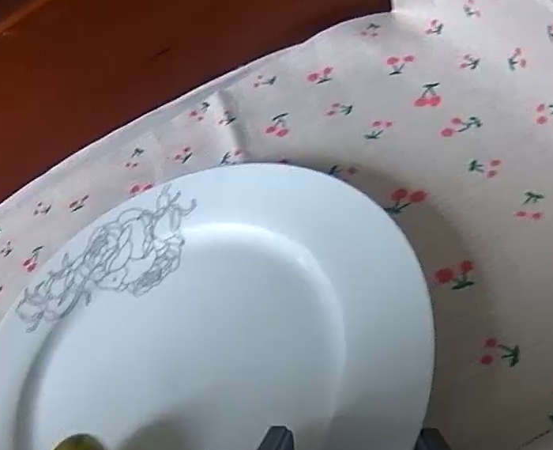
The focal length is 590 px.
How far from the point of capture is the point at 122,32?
313mm

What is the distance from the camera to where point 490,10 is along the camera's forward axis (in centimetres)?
24.8

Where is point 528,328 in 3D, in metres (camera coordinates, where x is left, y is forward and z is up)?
(-0.079, 0.172, -0.032)

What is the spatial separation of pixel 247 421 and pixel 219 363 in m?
0.028

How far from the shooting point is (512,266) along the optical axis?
191 millimetres

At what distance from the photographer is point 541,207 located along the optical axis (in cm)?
20.2

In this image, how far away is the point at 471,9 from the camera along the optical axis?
0.267m

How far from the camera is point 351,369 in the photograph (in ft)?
0.587

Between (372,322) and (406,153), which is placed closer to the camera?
(372,322)

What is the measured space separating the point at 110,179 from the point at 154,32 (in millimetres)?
87

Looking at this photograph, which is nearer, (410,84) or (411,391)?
(411,391)

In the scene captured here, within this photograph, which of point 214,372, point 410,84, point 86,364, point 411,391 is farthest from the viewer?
point 410,84

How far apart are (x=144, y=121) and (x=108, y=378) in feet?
0.571

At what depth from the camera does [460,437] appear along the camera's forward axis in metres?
0.157

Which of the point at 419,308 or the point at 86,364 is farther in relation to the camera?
the point at 86,364

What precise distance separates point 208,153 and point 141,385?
0.441ft

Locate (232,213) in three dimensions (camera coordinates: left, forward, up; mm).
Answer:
(19, 252, 5)

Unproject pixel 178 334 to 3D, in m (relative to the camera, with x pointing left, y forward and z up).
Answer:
(0.038, 0.224, -0.042)

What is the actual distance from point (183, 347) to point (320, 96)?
0.151 m

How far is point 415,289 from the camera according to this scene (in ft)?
0.599

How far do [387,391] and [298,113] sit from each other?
171mm

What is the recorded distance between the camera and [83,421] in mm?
213

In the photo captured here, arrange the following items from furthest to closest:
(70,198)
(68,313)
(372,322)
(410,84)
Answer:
(70,198) → (410,84) → (68,313) → (372,322)
